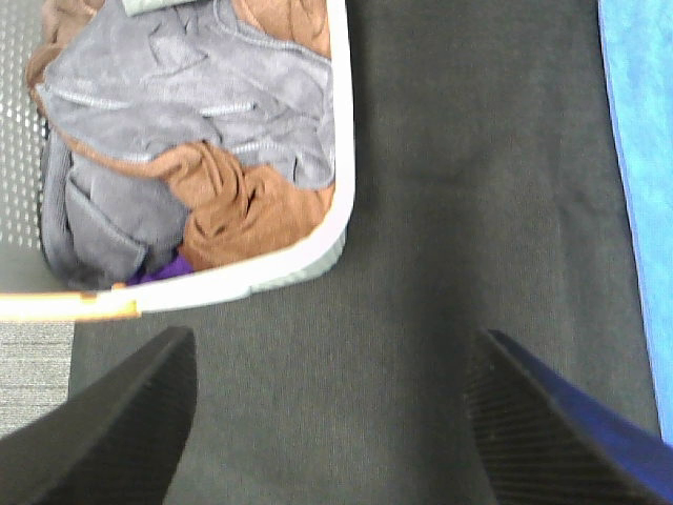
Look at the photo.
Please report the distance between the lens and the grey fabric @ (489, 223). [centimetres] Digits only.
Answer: 45.1
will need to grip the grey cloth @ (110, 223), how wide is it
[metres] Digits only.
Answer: 0.109
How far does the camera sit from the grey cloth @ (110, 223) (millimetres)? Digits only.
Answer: 401
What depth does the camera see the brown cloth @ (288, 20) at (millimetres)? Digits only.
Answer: 437
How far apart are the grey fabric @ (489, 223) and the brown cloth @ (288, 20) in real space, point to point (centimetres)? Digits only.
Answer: 24.3
